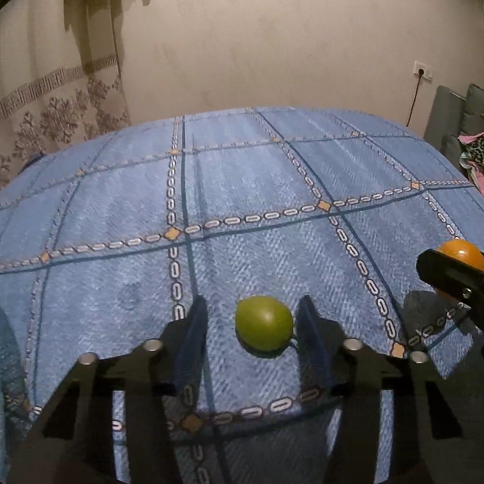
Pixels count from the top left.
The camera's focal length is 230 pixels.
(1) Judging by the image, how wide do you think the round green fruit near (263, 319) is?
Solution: 1.1 inches, roughly.
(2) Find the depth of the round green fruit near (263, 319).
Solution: It's roughly 4.1 inches from the lens.
